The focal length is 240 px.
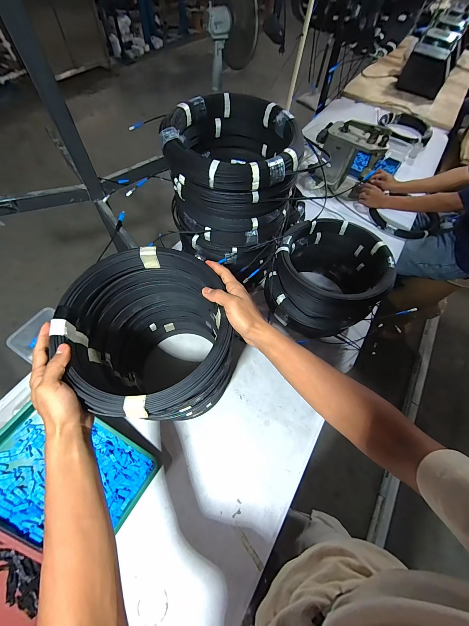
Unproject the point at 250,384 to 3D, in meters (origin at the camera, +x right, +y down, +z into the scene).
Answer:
(0.045, 0.206, 0.699)

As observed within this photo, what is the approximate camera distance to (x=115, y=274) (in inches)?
16.60

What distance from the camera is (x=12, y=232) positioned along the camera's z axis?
167.5cm

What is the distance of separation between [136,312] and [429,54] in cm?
230.5

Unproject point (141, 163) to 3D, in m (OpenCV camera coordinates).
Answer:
(-0.282, -0.451, 0.737)

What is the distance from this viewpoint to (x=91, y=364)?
41.0 centimetres

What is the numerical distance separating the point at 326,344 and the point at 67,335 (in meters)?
0.676

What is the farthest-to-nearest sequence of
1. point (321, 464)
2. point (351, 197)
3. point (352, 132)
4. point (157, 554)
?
point (321, 464) > point (351, 197) > point (352, 132) > point (157, 554)

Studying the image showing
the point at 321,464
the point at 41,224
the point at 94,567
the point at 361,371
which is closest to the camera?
the point at 94,567

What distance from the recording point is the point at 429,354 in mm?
1536

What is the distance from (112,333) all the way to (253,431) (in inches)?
17.05

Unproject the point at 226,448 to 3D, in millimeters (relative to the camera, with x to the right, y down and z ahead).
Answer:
(-21, 349, 629)

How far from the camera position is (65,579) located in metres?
0.234

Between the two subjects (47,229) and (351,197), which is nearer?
(351,197)

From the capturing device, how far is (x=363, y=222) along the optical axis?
110.0cm

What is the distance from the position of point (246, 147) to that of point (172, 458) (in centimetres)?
83.6

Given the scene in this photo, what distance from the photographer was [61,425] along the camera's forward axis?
29.0 cm

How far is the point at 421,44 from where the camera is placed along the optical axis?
4.962 ft

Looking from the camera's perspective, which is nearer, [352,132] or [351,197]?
[352,132]

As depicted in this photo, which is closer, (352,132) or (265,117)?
(265,117)

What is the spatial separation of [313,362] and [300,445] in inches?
16.15

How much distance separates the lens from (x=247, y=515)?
0.557 m

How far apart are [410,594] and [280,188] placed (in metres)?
0.615
